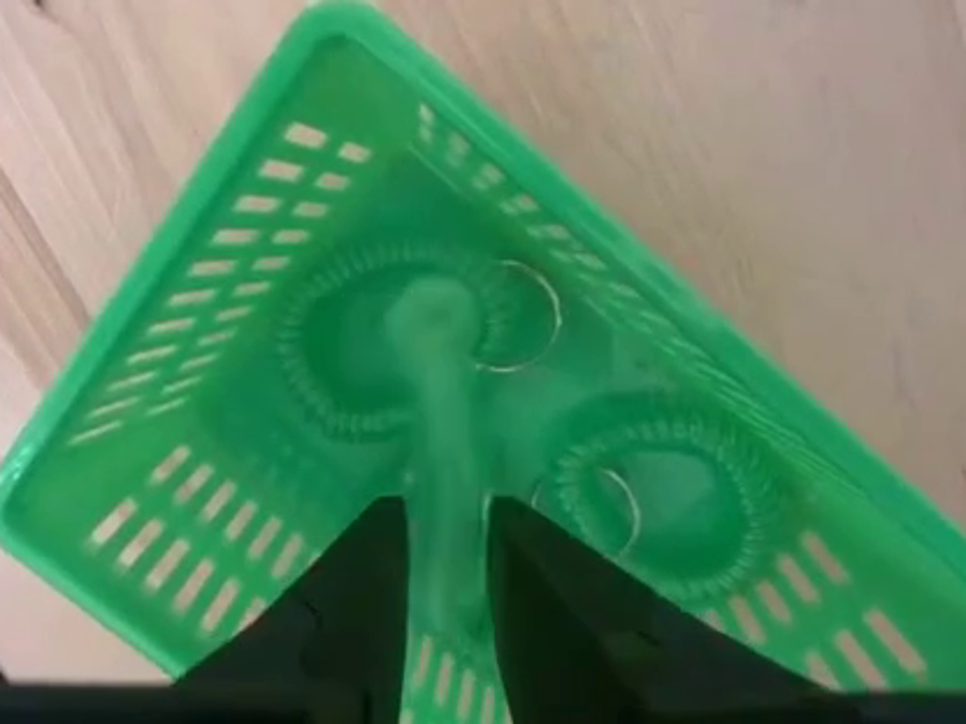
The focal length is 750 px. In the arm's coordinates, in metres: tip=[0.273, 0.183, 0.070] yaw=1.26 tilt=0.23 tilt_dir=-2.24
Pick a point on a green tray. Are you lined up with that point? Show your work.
Green tray: pixel (175, 442)
Where the gripper would land: (484, 427)
Offset right in the image ≈ -0.066 m
Offset up in the image ≈ -0.004 m
Image right, in the arm's axes = (cos(yaw), sin(yaw)) = (cos(1.26), sin(1.26)) = (0.306, 0.952)
Image up, in the arm's axes = (-sin(yaw), cos(yaw)) = (-0.952, 0.306)
Move = offset right × image right + offset up × image up = -0.066 × (0.306, 0.952) + (-0.004) × (-0.952, 0.306) = (-0.016, -0.064) m
Target = tip + move = (0.273, 0.183) + (-0.016, -0.064) = (0.257, 0.119) m
Distance to move = √((-0.016)² + (-0.064)²) = 0.066 m
Lined up (within 0.02 m)? 0.066 ≥ 0.02, so no
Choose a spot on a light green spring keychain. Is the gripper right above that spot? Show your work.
Light green spring keychain: pixel (570, 493)
Where the gripper would land: (484, 427)
Offset right in the image ≈ 0.019 m
Offset up in the image ≈ -0.015 m
Image right, in the arm's axes = (cos(yaw), sin(yaw)) = (cos(1.26), sin(1.26)) = (0.306, 0.952)
Image up, in the arm's axes = (-sin(yaw), cos(yaw)) = (-0.952, 0.306)
Move = offset right × image right + offset up × image up = 0.019 × (0.306, 0.952) + (-0.015) × (-0.952, 0.306) = (0.020, 0.013) m
Target = tip + move = (0.273, 0.183) + (0.020, 0.013) = (0.293, 0.196) m
Distance to move = √(0.020² + 0.013²) = 0.024 m
Lined up (within 0.02 m)? 0.024 ≥ 0.02, so no
